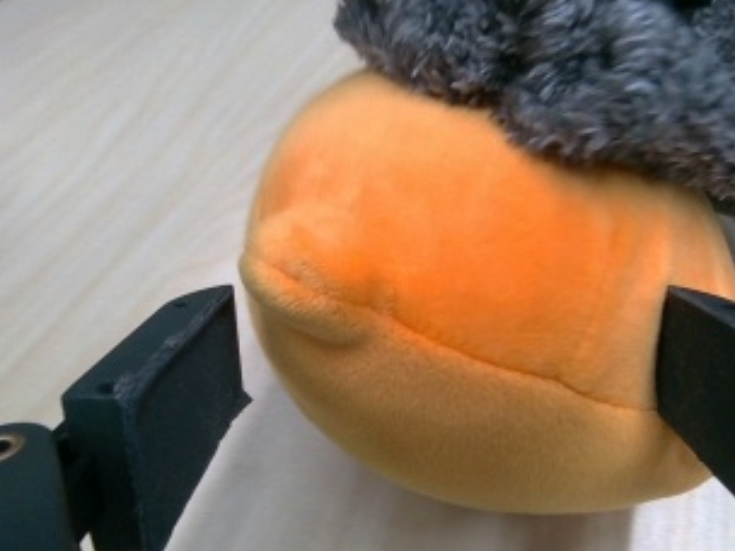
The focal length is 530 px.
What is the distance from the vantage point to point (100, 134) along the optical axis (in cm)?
30.5

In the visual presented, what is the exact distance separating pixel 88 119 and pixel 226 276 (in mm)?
170

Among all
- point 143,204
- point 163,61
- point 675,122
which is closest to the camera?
point 675,122

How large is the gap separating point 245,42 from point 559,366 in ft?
1.153

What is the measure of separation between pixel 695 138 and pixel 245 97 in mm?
272

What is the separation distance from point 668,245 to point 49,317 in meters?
0.222

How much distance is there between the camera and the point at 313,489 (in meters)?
0.158

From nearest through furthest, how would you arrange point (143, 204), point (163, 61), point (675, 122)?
1. point (675, 122)
2. point (143, 204)
3. point (163, 61)

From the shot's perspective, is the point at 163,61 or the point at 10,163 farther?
the point at 163,61

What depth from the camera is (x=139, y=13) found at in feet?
1.371

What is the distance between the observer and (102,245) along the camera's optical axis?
24.3 centimetres

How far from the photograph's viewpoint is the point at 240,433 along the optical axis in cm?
17.4

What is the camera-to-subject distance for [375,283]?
0.081 metres

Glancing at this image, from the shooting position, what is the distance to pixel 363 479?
158 mm

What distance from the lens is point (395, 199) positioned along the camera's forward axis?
0.334 feet

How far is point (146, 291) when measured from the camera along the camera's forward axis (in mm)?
220

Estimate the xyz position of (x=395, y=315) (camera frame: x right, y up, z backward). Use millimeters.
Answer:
(4, -6, -82)

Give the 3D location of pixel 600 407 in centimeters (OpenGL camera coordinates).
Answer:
(3.9, -2.2, -8.4)

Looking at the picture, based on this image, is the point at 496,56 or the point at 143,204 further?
the point at 143,204

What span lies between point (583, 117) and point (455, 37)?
0.024m

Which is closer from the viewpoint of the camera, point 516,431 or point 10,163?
point 516,431

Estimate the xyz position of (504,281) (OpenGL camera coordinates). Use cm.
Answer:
(2.3, -0.1, -8.6)
